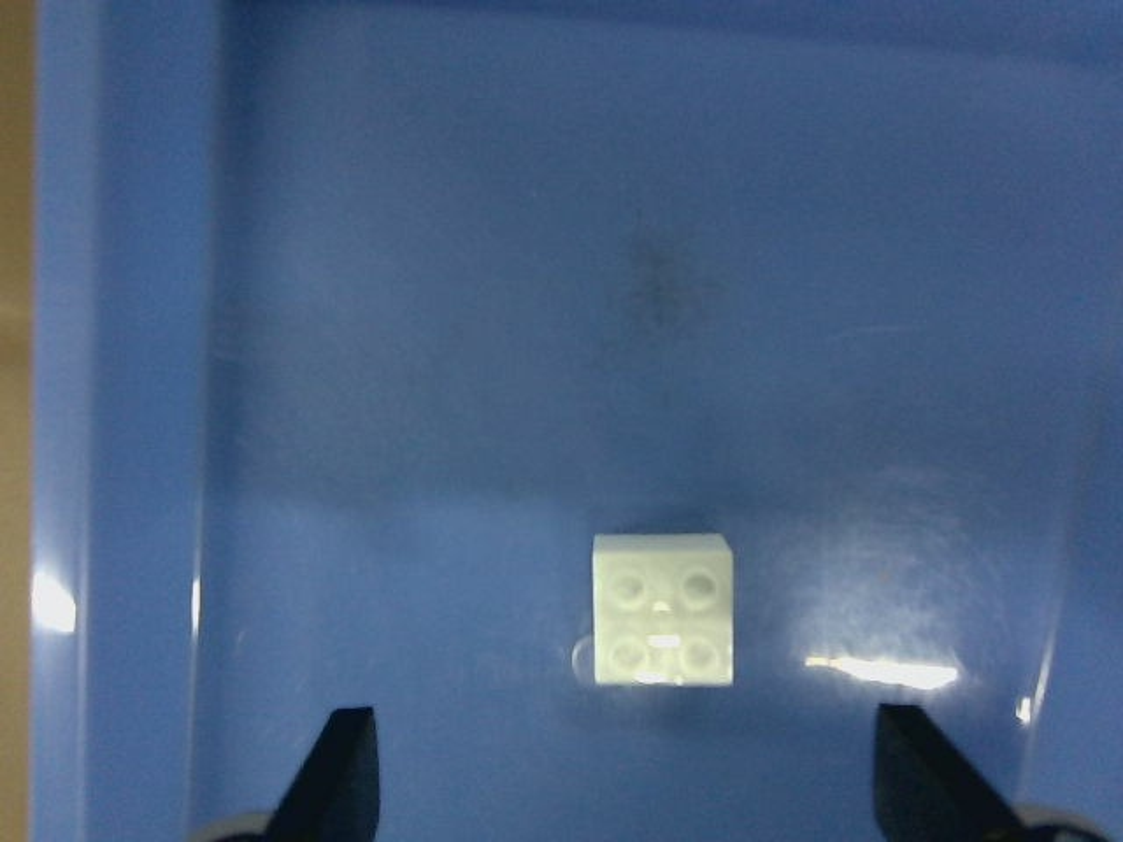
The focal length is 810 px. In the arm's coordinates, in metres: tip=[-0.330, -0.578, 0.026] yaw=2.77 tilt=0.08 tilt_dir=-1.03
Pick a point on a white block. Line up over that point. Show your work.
White block: at (660, 586)
Where the gripper would land: (628, 675)
Gap right in the image ≈ 0.008 m
Gap up in the image ≈ 0.020 m
Image right, in the arm's axes = (cos(yaw), sin(yaw)) = (cos(2.77), sin(2.77)) = (-0.932, 0.363)
Image up, in the arm's axes = (-sin(yaw), cos(yaw)) = (-0.363, -0.932)
Move = gap right · image right + gap up · image up = 0.008 · (-0.932, 0.363) + 0.020 · (-0.363, -0.932) = (-0.015, -0.016) m
Target = tip + move = (-0.330, -0.578) + (-0.015, -0.016) = (-0.345, -0.594) m
Distance to move = √((-0.015)² + (-0.016)²) = 0.022 m
Lined up already (within 0.02 m)? 0.022 ≥ 0.02, so no
